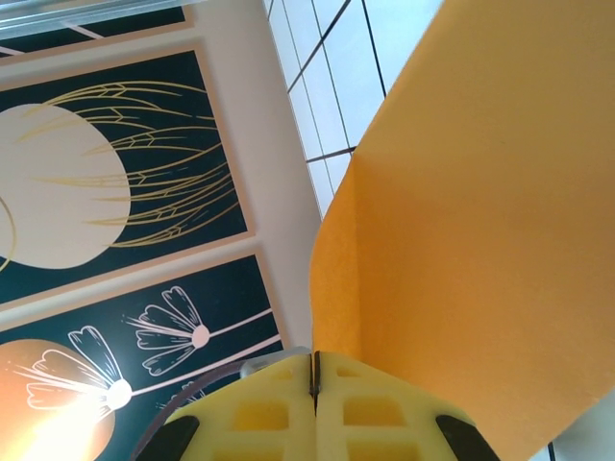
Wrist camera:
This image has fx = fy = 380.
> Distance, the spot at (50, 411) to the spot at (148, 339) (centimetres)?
19cm.
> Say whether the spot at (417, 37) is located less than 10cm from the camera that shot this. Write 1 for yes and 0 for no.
0
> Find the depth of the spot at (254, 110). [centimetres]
64cm.
